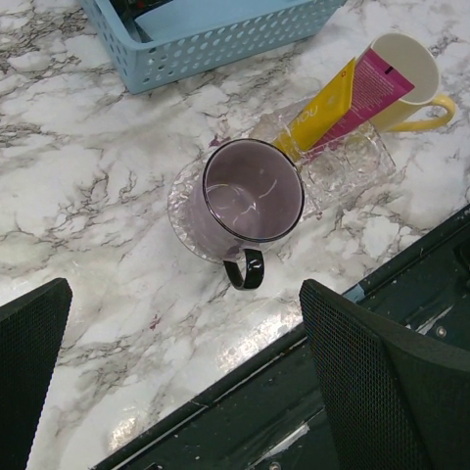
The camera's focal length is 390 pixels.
gripper to the yellow toothpaste: go left or go right? Format: JSON
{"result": "right"}

gripper to the mauve cup: go left or go right? Format: JSON
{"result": "right"}

gripper to the cream mug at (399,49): go left or go right? Format: JSON
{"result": "right"}

Robot, how far forward along the approach axis is the yellow toothpaste from your fingertips, in mm? Format: JSON
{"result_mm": 188}

Forward gap along the gripper's pointing direction between gripper tips and the cream mug, in mm? Format: JSON
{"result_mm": 314}

What is the distance between the camera and the mauve cup, in mm? Format: JSON
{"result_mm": 389}

